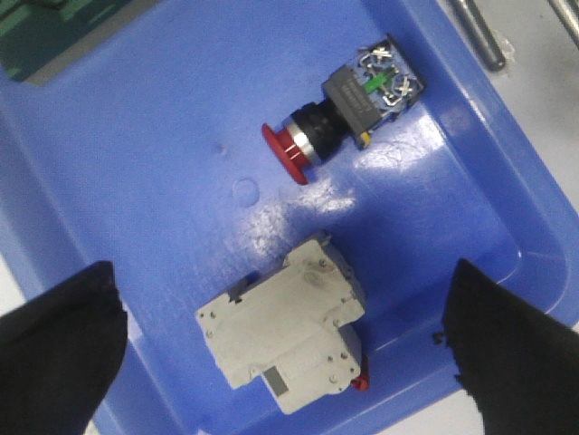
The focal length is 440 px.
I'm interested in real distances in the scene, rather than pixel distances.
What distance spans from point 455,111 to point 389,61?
0.041 meters

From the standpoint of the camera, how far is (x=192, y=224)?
25.2cm

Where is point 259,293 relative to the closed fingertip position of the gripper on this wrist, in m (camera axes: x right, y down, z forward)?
(-0.014, 0.011, 0.093)

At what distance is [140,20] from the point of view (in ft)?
0.842

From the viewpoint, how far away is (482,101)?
0.200m

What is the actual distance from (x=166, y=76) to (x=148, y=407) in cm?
18.6

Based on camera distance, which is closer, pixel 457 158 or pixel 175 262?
pixel 457 158

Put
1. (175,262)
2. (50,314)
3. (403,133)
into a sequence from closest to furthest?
(50,314) → (403,133) → (175,262)

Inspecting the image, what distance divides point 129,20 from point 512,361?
25.4 centimetres

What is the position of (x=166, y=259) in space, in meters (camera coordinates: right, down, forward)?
(-0.071, 0.034, 0.255)

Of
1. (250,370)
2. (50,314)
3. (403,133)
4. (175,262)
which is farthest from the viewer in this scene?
(175,262)

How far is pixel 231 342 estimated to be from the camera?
21.2 cm

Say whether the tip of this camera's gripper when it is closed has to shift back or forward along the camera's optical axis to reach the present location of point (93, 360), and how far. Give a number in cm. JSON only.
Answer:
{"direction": "back", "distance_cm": 1.8}

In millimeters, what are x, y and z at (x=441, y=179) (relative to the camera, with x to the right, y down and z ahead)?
(78, -10, 230)

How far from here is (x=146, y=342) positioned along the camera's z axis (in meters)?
0.259

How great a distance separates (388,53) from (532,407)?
16.2cm

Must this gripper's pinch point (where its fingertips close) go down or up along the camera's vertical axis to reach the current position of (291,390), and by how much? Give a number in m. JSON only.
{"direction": "down", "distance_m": 0.055}

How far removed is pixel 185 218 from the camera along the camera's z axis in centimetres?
25.3

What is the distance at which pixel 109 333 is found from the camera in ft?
0.342

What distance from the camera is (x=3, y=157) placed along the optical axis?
0.259m

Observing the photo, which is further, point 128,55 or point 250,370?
point 128,55

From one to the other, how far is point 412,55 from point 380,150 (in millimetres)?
49

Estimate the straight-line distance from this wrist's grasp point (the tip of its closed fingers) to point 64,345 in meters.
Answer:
0.053

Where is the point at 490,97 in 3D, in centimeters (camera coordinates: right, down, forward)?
(8.9, -4.5, 19.9)

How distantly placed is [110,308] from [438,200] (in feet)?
0.572

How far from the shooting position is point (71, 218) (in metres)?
0.266

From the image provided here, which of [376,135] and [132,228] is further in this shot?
[132,228]
